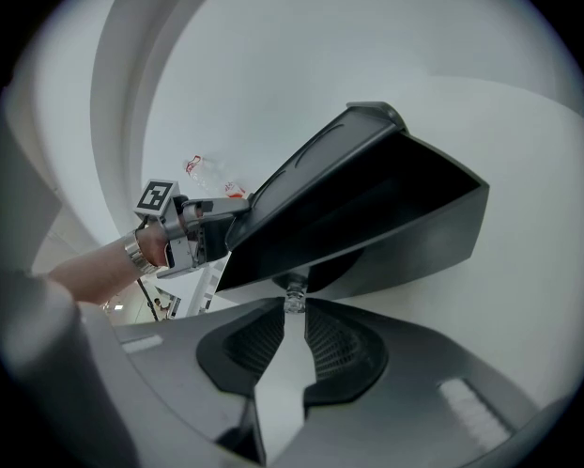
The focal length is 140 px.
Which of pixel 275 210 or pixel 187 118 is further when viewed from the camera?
pixel 187 118

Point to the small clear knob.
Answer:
(294, 298)

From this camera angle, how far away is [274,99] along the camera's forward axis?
27.2cm

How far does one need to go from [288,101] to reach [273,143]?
12.3 cm

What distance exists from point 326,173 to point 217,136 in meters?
0.428

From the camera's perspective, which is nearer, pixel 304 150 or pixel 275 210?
pixel 275 210

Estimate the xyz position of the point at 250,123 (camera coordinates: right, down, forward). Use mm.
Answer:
(-117, -303, 323)

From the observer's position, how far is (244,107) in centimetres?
28.9

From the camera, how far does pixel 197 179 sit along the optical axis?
1.319 feet

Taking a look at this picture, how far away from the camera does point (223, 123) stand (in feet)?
1.056

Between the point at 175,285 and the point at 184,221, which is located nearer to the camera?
the point at 184,221

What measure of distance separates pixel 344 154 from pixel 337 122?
94 mm

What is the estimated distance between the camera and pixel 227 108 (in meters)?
0.289

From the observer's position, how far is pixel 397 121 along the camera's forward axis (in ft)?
0.207

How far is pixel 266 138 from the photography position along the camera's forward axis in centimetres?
35.6

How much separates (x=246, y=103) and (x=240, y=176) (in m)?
0.231

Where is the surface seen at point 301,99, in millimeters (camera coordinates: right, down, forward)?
(23, -331, 267)

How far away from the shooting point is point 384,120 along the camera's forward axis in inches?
2.87
